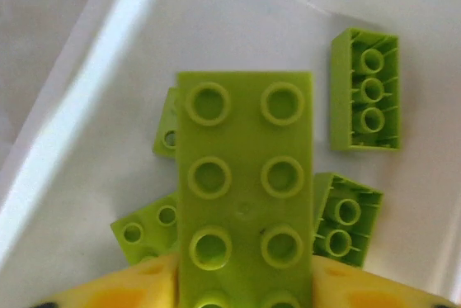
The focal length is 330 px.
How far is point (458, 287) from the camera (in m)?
0.12
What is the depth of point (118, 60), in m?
0.16
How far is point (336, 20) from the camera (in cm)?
18.8
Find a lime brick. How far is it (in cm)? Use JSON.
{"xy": [245, 131], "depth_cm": 7.6}
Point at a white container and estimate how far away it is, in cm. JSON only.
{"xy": [190, 10], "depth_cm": 16.9}
